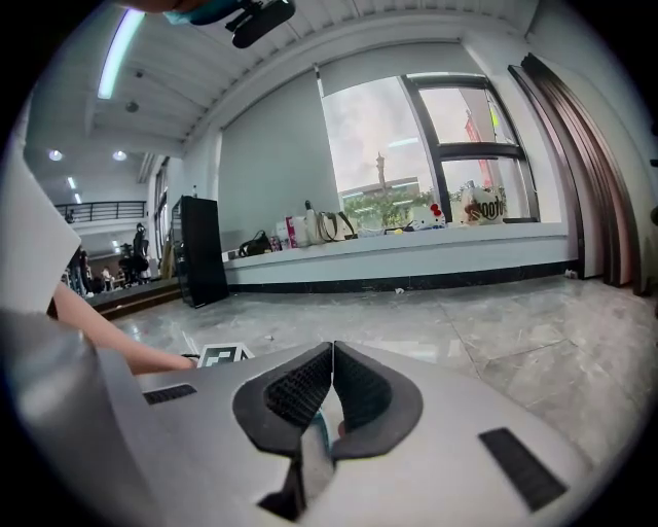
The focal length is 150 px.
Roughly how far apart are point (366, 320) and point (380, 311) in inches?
4.45

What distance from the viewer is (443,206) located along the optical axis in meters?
0.998

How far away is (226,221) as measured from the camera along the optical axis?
1.826m

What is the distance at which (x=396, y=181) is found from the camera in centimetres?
118.2

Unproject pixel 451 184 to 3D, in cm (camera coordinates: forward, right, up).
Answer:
(100.4, 96.9, 65.0)

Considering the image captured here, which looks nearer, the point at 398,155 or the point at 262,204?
the point at 398,155

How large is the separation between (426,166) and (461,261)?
33.18 inches

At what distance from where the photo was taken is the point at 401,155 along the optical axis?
1.115 m

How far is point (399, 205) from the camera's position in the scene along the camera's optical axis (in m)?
1.215

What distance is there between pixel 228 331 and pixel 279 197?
4.292 feet

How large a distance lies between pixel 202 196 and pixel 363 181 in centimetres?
223.9

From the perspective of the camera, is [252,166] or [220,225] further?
[220,225]

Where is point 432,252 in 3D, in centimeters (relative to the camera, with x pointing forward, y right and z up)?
(87.5, 62.0, 7.4)

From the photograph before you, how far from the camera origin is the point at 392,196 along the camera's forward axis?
1.222m

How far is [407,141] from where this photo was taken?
1064 mm

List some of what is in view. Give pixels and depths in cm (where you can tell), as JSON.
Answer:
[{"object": "window ledge", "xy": [411, 258]}, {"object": "black cabinet", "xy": [200, 252], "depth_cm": 123.3}]

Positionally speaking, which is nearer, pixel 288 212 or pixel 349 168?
pixel 349 168

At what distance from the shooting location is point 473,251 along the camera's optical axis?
770 mm
